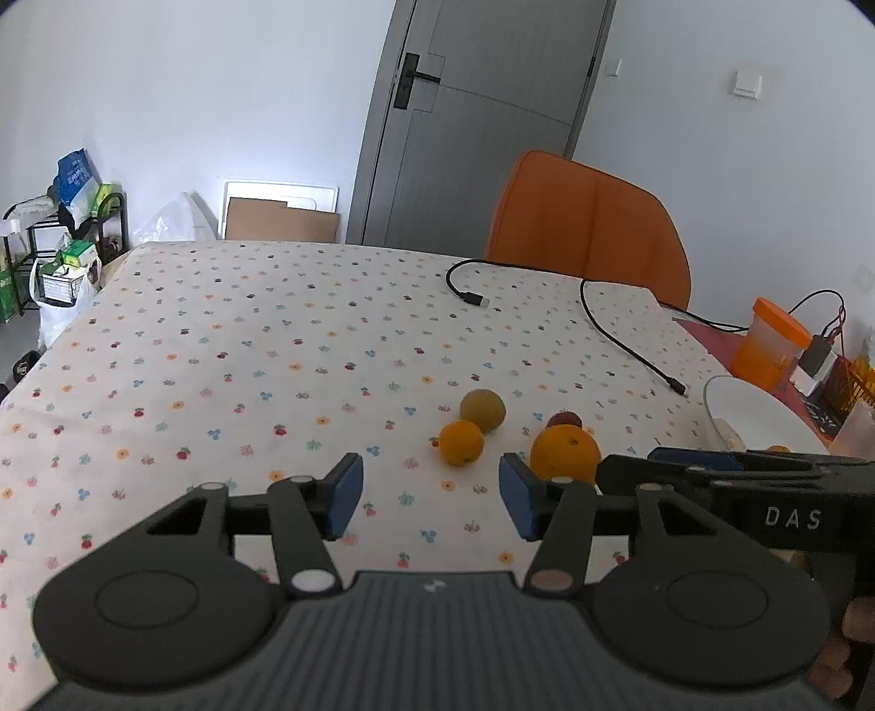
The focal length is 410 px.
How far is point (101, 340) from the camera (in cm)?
21.9
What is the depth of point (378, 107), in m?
1.263
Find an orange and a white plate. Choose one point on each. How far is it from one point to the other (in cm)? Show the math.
Orange: at (460, 440), depth: about 20.9 cm
White plate: at (758, 415), depth: about 30.7 cm
Offset across the image: about 30.8 cm
Depth offset = 30.7 - 20.9 = 9.8 cm
Straight-line distance = sqrt(offset across the image^2 + depth offset^2) = sqrt(30.8^2 + 9.8^2) = 32.3 cm
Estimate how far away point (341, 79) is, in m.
1.181
